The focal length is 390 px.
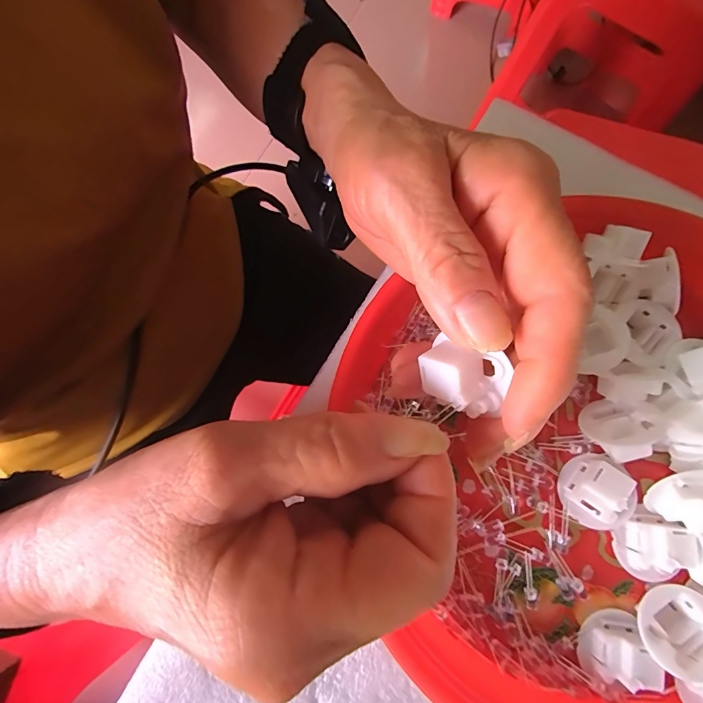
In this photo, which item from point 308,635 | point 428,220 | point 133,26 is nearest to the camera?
point 308,635

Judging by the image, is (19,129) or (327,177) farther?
(327,177)

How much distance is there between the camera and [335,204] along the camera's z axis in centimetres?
22.8

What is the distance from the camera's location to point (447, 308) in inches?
4.51

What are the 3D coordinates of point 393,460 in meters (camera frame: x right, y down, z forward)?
(0.012, 0.031, 0.109)

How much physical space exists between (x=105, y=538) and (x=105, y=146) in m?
0.19

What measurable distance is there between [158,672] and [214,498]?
14.6 cm

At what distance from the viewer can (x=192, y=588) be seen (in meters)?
0.09

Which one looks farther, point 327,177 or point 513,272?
point 327,177

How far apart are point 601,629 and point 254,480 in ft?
0.58

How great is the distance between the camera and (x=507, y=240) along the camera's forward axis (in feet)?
0.38

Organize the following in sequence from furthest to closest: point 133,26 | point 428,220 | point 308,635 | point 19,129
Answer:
1. point 133,26
2. point 19,129
3. point 428,220
4. point 308,635

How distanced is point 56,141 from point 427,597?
0.24 m

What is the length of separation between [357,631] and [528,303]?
0.311ft

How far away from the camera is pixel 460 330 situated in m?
0.11

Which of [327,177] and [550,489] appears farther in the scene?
[327,177]

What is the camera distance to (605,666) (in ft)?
0.54

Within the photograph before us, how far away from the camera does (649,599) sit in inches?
6.62

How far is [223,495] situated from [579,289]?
10.5 centimetres

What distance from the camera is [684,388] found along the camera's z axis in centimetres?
17.7

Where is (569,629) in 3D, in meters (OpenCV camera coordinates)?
(0.097, 0.124, 0.173)

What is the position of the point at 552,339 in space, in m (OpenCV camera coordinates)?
(0.054, -0.003, 0.105)

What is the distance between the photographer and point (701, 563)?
0.17 m
